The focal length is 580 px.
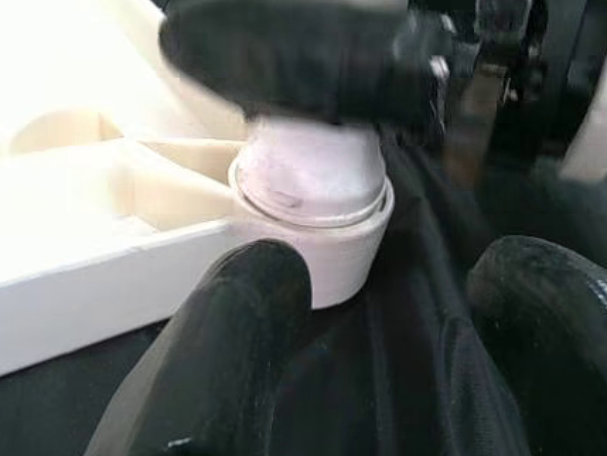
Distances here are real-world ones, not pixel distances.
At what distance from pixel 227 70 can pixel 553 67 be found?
6.7 centimetres

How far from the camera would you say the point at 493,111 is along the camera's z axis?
0.118 metres

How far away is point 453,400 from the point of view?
0.165 meters

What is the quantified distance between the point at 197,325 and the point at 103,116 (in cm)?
16.0

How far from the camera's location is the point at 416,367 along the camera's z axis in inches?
6.83

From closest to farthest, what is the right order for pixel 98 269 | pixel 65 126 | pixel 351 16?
pixel 351 16 < pixel 98 269 < pixel 65 126

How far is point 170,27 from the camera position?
128mm

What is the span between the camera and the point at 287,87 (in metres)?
0.120

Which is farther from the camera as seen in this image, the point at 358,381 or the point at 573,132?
the point at 358,381

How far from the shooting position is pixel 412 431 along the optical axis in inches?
6.14

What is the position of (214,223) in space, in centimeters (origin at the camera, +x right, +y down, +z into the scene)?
(-2.5, -0.1, 16.3)

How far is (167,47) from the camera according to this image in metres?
0.132

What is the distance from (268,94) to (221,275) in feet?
0.168

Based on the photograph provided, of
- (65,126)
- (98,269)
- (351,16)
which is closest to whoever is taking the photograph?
(351,16)

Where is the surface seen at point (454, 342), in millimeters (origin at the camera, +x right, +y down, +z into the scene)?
(48, 37, 182)

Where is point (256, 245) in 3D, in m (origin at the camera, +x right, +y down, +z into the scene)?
(-0.008, 0.003, 0.102)

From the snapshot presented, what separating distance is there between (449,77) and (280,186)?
59 mm

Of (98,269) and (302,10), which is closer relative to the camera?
(302,10)

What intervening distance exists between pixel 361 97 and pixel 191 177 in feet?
0.244

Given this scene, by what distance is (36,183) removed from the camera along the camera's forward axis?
17.2 cm

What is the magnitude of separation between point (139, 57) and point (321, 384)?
17.9 cm

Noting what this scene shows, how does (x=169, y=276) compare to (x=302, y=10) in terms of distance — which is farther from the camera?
(x=169, y=276)

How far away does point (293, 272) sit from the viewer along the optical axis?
95mm
